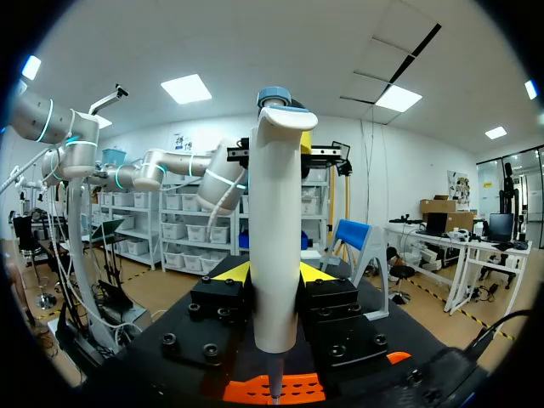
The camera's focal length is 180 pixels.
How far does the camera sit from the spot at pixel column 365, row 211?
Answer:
2.66 metres
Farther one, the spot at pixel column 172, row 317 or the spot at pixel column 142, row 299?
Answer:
the spot at pixel column 142, row 299
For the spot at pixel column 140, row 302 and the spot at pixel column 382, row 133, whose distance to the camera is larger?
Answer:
the spot at pixel column 382, row 133
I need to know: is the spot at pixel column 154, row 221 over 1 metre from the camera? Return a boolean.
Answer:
true
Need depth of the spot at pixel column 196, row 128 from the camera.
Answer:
2.83 metres
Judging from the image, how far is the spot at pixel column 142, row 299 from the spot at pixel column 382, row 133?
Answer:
4.40 metres
